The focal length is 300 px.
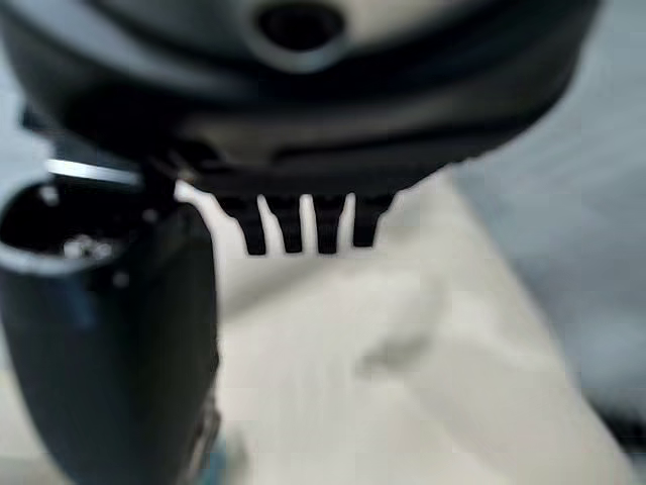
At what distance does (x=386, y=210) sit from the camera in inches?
4.12

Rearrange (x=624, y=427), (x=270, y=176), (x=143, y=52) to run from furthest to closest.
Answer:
(x=624, y=427) → (x=270, y=176) → (x=143, y=52)

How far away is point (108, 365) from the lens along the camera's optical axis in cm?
5.3

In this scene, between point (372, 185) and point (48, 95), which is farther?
point (372, 185)

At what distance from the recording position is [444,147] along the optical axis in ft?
0.189

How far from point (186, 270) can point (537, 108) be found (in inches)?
2.85

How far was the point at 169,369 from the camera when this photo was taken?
0.204ft

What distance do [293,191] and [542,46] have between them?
1.95 inches

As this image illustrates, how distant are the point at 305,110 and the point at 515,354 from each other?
205 millimetres

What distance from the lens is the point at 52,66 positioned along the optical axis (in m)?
0.041

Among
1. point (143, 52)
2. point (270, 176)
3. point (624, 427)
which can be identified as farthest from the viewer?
point (624, 427)

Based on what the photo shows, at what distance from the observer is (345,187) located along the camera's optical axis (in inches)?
2.77

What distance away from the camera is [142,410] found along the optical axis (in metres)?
0.060

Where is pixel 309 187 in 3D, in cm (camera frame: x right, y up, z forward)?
(-0.3, 1.5, 6.9)

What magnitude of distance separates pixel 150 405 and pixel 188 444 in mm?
21

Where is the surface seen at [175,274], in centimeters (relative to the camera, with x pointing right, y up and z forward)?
(-2.9, -0.4, 5.9)

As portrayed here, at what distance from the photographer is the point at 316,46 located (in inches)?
1.68

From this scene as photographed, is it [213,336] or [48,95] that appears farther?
[213,336]

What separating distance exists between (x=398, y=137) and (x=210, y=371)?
0.227 feet

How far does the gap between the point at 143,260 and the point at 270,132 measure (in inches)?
1.19

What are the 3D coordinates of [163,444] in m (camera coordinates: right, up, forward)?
(-0.035, -0.042, 0.067)

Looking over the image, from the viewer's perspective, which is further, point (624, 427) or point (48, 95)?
point (624, 427)

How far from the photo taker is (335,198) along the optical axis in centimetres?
9.5
